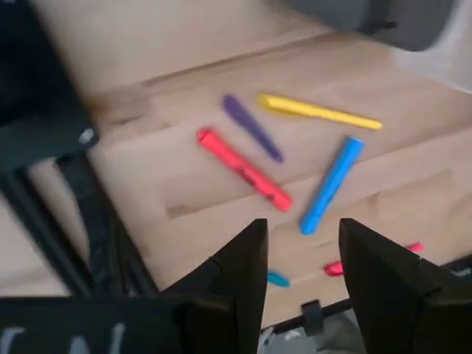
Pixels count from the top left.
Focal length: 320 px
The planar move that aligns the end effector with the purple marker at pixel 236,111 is 0.049 m left and 0.013 m up.
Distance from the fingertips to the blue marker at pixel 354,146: 0.239 m.
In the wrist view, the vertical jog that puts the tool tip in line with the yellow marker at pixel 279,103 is 0.020 m up.
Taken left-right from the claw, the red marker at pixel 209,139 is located 0.075 m left.
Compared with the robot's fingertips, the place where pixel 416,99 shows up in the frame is higher.
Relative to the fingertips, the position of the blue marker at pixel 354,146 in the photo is higher.
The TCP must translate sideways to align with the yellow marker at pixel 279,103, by 0.008 m left.
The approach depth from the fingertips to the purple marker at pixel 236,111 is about 0.212 m.
